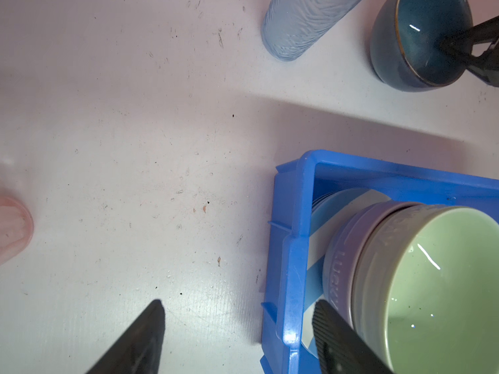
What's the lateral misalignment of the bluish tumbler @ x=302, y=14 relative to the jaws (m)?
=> right 0.066 metres
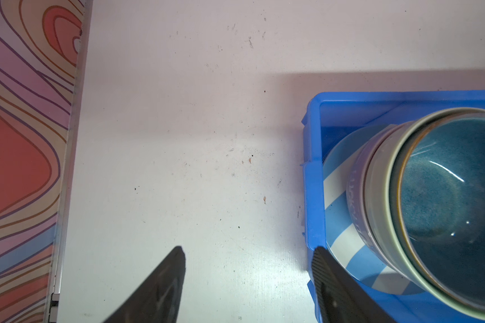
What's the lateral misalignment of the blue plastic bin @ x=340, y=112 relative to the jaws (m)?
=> right 0.124 metres
